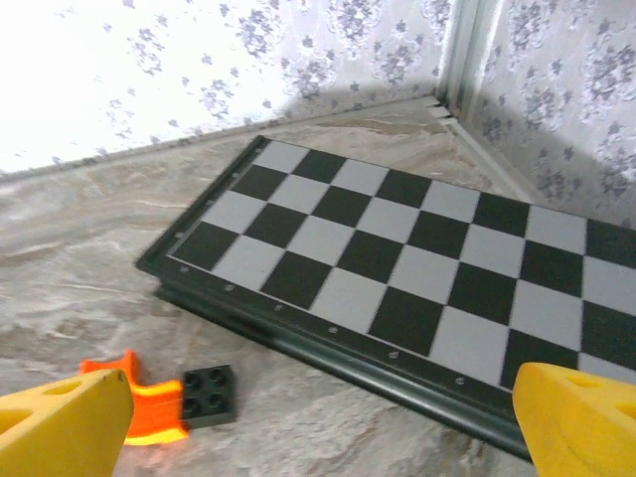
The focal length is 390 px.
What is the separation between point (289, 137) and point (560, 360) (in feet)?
1.149

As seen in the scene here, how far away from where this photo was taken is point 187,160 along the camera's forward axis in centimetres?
43.7

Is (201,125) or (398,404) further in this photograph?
(201,125)

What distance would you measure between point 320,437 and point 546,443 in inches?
7.19

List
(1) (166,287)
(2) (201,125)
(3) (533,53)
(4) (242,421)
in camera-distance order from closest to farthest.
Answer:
(4) (242,421) → (1) (166,287) → (3) (533,53) → (2) (201,125)

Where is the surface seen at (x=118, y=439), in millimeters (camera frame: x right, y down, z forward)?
(-46, 47, 89)

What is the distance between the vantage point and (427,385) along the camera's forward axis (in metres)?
0.218

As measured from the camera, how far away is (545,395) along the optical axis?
8.3 cm

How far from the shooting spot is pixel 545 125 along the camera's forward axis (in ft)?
1.368

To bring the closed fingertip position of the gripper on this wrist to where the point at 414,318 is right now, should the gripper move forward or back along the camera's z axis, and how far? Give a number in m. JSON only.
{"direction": "forward", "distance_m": 0.153}

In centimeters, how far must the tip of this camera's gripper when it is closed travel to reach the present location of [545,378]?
4.9

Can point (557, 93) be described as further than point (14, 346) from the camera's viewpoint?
Yes

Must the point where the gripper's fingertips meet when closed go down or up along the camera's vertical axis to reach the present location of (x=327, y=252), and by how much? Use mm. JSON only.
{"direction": "up", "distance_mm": 25}

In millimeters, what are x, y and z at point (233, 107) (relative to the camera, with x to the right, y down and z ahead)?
(-106, -161, 474)

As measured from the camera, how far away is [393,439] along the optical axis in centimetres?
23.7

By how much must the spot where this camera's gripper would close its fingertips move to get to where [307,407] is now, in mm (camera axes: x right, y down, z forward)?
(-9, 75, 159)

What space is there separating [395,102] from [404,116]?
0.196 feet

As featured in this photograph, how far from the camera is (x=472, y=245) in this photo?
0.283 metres

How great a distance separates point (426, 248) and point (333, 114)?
0.299 m

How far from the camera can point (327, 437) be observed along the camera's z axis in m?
0.240

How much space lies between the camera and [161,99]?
444 millimetres

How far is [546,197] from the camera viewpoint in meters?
0.429

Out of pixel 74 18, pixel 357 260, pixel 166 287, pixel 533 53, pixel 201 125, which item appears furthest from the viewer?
pixel 201 125

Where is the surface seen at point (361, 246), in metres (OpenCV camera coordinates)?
(0.031, 0.006, 0.288)

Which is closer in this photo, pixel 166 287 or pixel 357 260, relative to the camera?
pixel 357 260

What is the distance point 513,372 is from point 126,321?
27.5 centimetres

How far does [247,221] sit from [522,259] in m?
0.206
